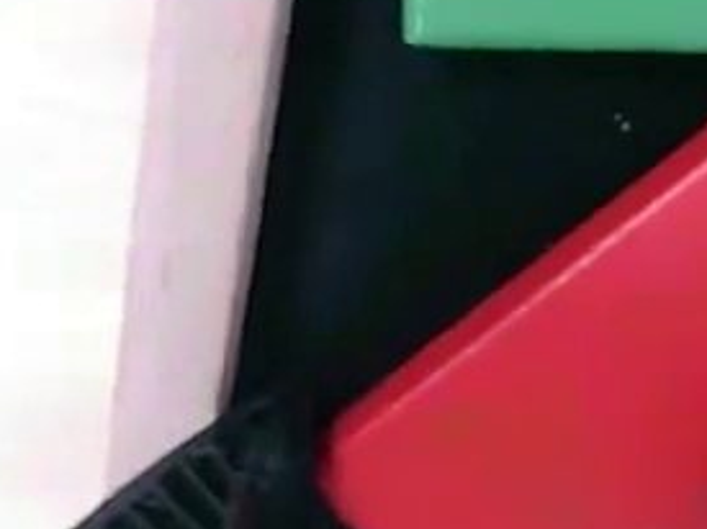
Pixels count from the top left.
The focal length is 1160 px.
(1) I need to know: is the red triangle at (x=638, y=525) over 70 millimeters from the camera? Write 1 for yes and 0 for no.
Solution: 1
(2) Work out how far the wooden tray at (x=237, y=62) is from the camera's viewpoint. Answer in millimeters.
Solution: 109 millimeters
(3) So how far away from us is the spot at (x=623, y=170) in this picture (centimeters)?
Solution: 11.1 centimeters
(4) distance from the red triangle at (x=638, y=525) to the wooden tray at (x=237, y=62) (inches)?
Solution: 2.4 inches
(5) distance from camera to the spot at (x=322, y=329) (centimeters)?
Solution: 12.0 centimeters
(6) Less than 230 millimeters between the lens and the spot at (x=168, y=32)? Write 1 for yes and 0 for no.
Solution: 1
